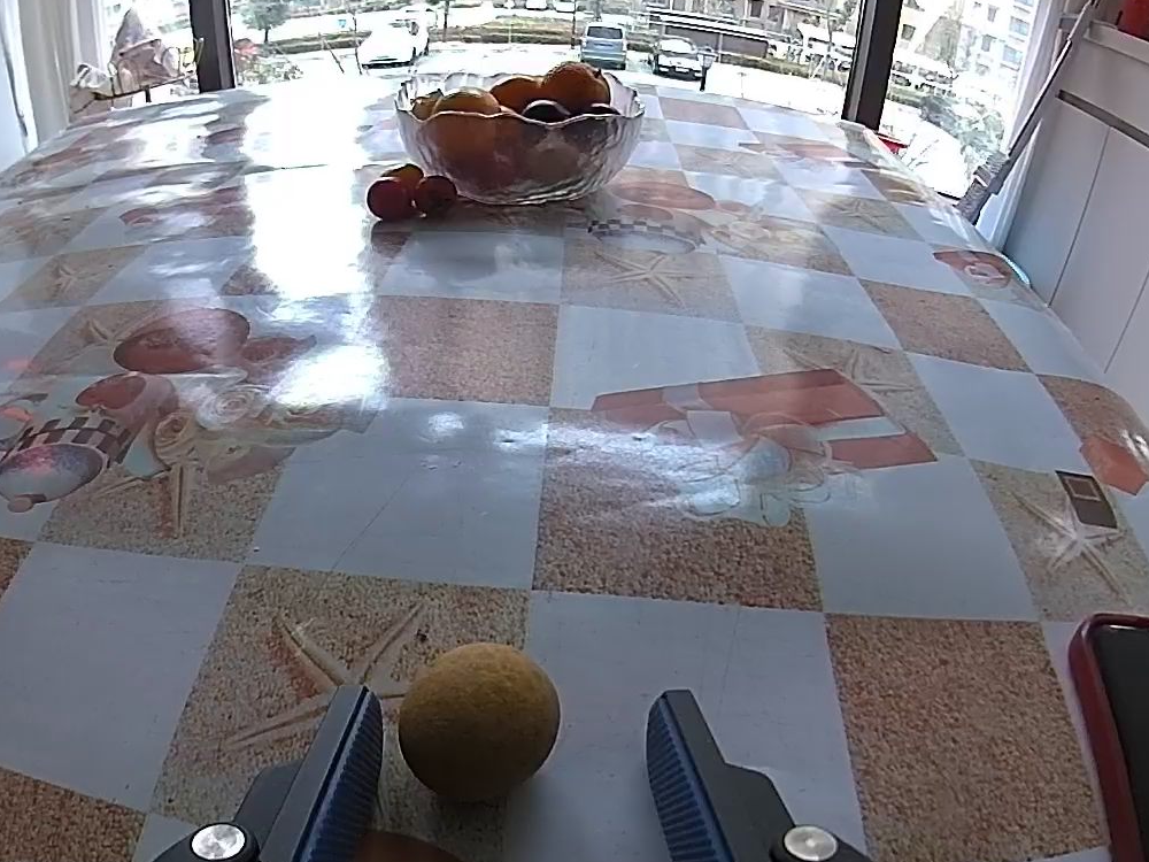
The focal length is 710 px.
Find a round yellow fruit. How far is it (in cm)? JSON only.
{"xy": [475, 725], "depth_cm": 10.6}
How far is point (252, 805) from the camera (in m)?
0.085
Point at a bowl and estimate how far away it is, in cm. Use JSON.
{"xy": [501, 160], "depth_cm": 28.8}
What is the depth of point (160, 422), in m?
0.191
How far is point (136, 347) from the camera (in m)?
0.222
